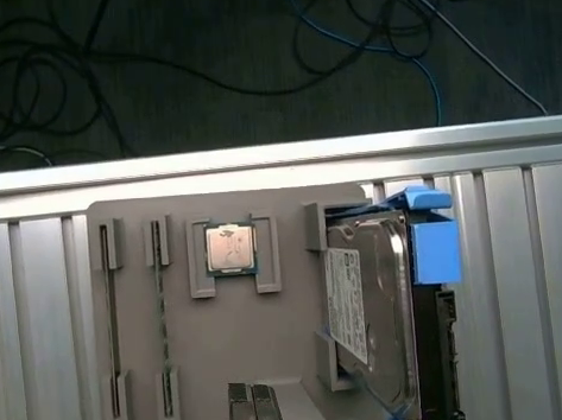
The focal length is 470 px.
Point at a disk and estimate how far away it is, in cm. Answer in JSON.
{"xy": [390, 311], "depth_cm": 21.6}
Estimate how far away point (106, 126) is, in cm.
117.9
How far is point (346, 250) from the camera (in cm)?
27.5
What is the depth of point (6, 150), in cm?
117.5
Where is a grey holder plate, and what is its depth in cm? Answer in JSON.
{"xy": [233, 342], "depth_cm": 34.4}
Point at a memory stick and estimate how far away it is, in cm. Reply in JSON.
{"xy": [163, 324], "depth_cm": 33.9}
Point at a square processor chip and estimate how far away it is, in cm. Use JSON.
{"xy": [231, 248], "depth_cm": 33.5}
